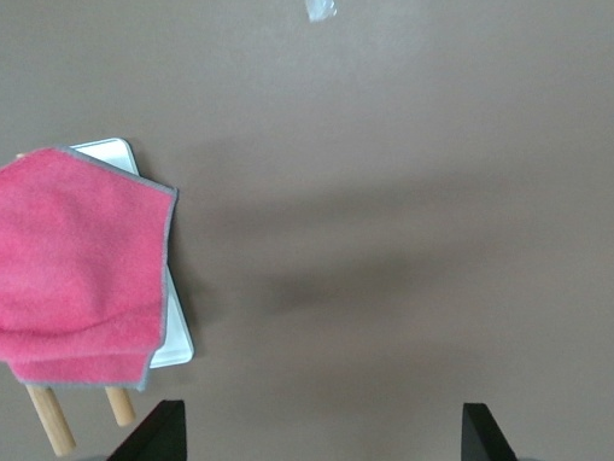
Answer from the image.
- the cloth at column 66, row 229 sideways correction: 21.2 cm left
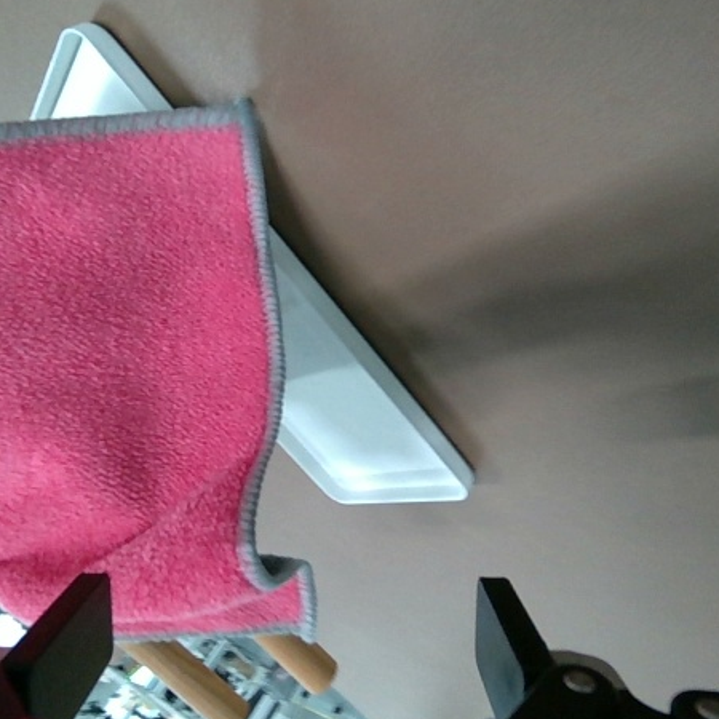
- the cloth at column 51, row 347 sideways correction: 7.6 cm left
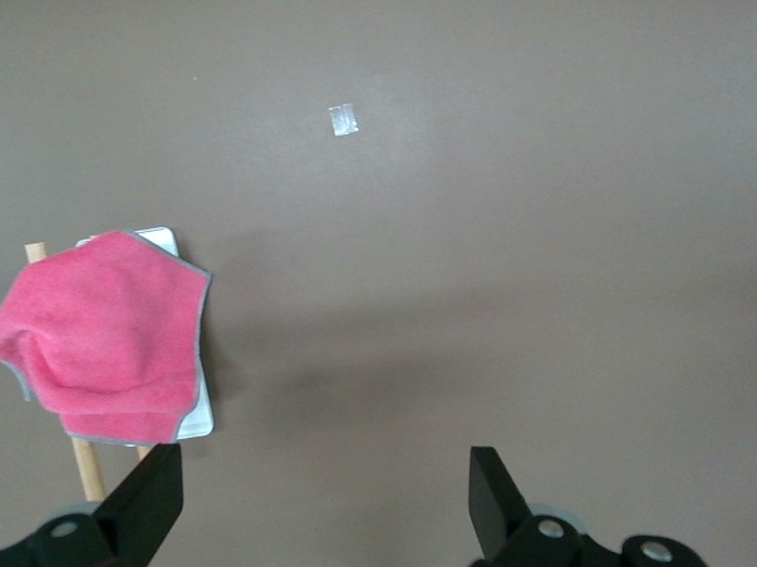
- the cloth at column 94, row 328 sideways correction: 21.5 cm left
